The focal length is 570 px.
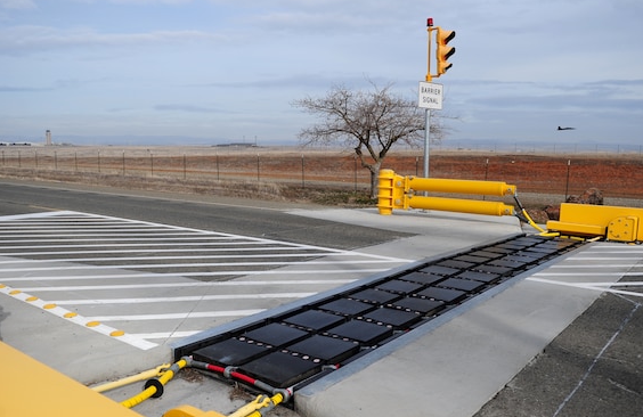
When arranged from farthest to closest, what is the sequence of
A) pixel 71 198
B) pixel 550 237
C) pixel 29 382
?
1. pixel 71 198
2. pixel 550 237
3. pixel 29 382

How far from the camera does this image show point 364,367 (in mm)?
4805

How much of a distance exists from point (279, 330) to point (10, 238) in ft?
27.7

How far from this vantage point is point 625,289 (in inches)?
296

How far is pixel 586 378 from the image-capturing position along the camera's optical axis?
15.3 ft

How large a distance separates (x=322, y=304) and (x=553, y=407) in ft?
10.3

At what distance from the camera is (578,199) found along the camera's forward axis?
50.1 ft

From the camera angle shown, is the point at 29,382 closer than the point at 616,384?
Yes

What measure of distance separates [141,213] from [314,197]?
1132 centimetres

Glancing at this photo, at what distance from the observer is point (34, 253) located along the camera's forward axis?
32.8ft

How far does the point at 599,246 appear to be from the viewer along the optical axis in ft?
35.5

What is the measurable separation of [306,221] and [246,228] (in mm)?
1724

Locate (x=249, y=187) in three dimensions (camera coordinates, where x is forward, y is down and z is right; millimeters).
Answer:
(27702, -1027, -3528)

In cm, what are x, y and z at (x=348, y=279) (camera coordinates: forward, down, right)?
(804, 101, 38)

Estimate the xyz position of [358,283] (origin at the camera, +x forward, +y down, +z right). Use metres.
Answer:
(7.76, 1.02, 0.51)

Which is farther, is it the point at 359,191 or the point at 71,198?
the point at 359,191

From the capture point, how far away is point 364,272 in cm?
850

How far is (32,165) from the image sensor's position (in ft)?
192

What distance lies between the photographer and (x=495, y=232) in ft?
40.4

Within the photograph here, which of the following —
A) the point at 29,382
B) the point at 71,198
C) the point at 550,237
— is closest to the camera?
the point at 29,382

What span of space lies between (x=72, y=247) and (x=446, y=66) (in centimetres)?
961

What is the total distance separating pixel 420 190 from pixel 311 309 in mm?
8643

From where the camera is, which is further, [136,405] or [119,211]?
[119,211]
